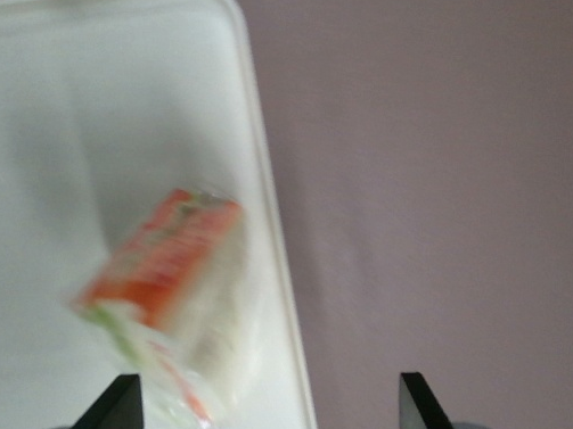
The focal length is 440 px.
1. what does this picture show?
A wrist or gripper camera view of a blurry orange and white package in a white tray on a mauve-grey surface.
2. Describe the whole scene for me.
A white tray sits on a plain mauve-grey surface, with a blurry plastic-wrapped package in it that has orange-red, white and a bit of green on it. The dark tips of a gripper show at the bottom edge. The right side of the surface is empty.
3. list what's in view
white tray, orange and white package, dark gripper tips, mauve-grey surface
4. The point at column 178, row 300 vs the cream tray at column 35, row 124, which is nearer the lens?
the point at column 178, row 300
